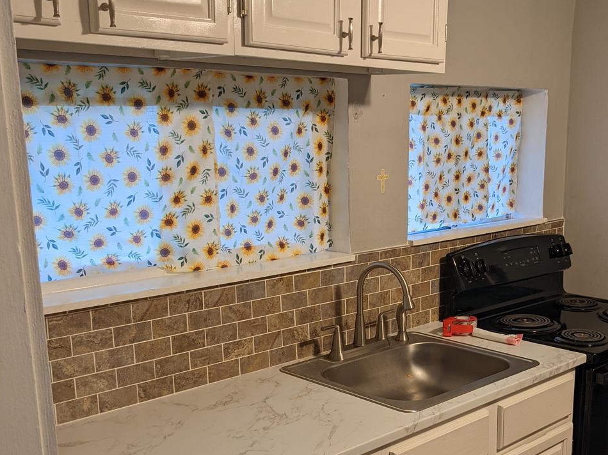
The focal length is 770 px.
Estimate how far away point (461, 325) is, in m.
2.755
